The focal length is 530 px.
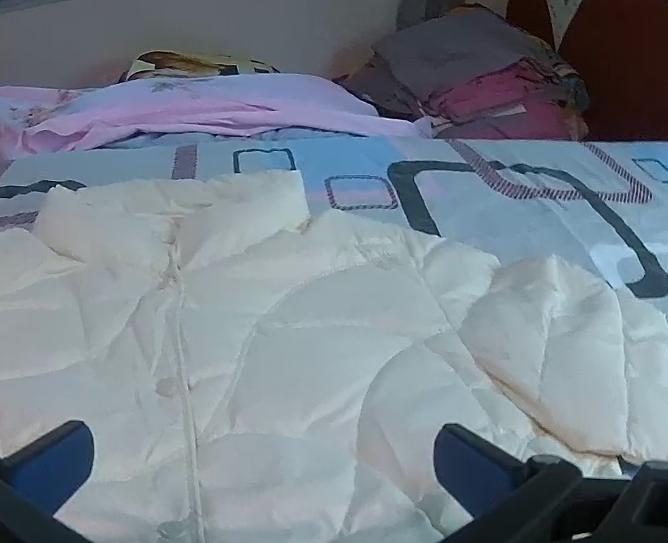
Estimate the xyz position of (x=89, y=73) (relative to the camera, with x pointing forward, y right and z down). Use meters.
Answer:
(1.666, -0.860, -0.731)

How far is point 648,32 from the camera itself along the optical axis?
1228mm

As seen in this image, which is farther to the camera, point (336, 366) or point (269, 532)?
point (336, 366)

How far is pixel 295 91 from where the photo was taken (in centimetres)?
85.8

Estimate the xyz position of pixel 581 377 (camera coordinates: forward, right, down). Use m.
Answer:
(0.296, 0.154, 0.062)

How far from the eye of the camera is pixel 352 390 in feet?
0.97

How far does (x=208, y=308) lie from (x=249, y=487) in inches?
5.65

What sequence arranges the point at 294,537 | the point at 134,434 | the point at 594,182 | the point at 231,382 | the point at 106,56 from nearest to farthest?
1. the point at 294,537
2. the point at 134,434
3. the point at 231,382
4. the point at 594,182
5. the point at 106,56

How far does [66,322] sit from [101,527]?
0.17m

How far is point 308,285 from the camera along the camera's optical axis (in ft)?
1.23

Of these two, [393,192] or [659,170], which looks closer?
[393,192]

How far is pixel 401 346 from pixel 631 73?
4.843ft

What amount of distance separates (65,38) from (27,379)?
1749 mm

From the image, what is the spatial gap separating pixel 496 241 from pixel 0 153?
93.1 centimetres

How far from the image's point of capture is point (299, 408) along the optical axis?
28.9 centimetres

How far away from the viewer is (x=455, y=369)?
1.013ft

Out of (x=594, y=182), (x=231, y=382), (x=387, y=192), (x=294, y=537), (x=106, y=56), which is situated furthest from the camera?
(x=106, y=56)

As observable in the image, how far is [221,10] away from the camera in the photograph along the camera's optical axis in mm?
1708

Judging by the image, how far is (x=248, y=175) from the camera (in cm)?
44.7

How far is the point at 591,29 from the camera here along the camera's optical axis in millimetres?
1457

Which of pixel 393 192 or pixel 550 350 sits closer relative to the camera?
pixel 550 350

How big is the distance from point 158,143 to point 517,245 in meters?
0.49

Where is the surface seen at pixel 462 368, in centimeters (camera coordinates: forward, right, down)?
(30.9, 7.8, 5.7)
